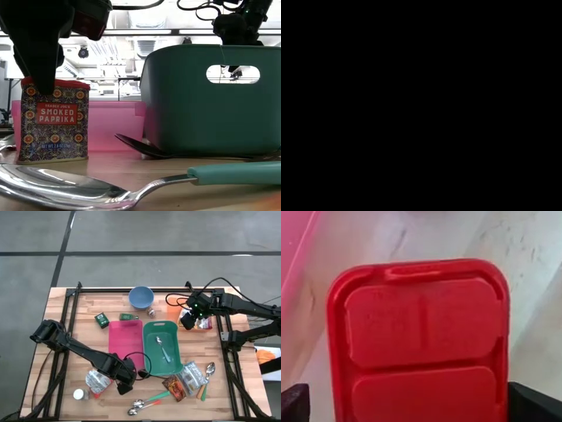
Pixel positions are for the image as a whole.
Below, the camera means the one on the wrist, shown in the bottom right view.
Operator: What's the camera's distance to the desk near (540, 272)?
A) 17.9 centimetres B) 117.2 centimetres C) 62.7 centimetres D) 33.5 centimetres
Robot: A
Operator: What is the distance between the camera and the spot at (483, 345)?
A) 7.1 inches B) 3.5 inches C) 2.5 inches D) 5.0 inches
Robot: B
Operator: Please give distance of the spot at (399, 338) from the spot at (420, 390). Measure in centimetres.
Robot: 1.5 centimetres
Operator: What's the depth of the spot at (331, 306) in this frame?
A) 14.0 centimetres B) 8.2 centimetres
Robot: B
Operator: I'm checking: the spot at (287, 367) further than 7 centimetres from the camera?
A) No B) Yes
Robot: B
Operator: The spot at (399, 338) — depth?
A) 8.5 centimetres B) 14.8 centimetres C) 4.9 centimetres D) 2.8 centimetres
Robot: A
